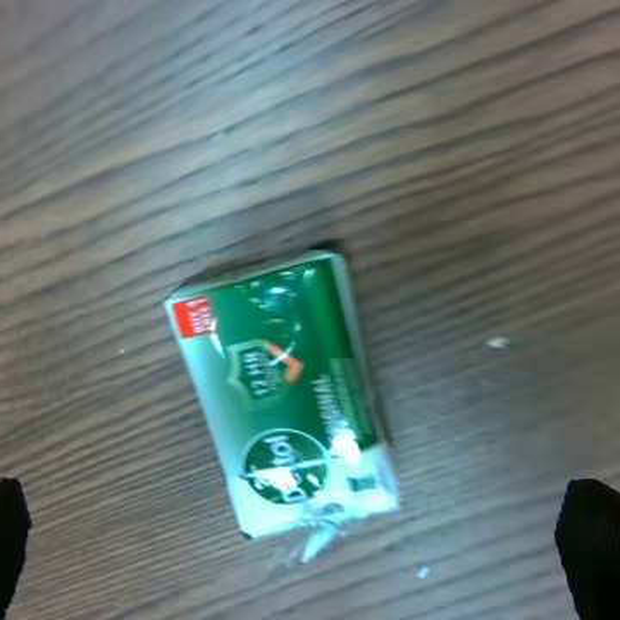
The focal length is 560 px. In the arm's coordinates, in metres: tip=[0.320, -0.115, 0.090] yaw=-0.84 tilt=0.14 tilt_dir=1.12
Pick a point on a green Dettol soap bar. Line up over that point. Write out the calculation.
Green Dettol soap bar: at (264, 326)
Going straight down, the gripper lands at: (298, 352)
Error right in the picture ≈ -0.010 m
Error up in the picture ≈ 0.008 m
Picture right, in the arm's axes = (cos(yaw), sin(yaw)) = (cos(-0.84), sin(-0.84)) = (0.667, -0.745)
Picture up, in the arm's axes = (-sin(yaw), cos(yaw)) = (0.745, 0.667)
Move = error right * picture right + error up * picture up = -0.010 * (0.667, -0.745) + 0.008 * (0.745, 0.667) = (-0.001, 0.013) m
Goal = tip + move = (0.320, -0.115) + (-0.001, 0.013) = (0.319, -0.102) m
Length of the move = sqrt((-0.001)^2 + 0.013^2) = 0.013 m
Lined up before moving (within 0.02 m)? 0.013 < 0.02, so yes
